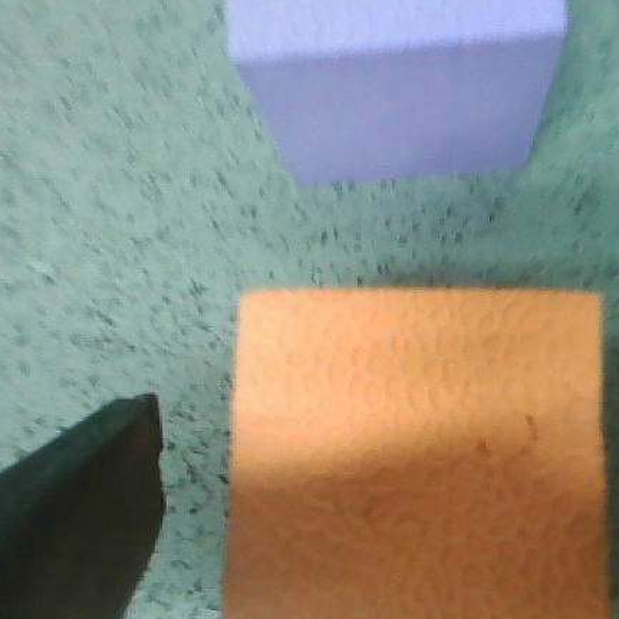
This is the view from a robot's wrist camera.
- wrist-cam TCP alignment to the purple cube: Left 0.1 inches, up 2.4 inches
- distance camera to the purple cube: 5.1 inches
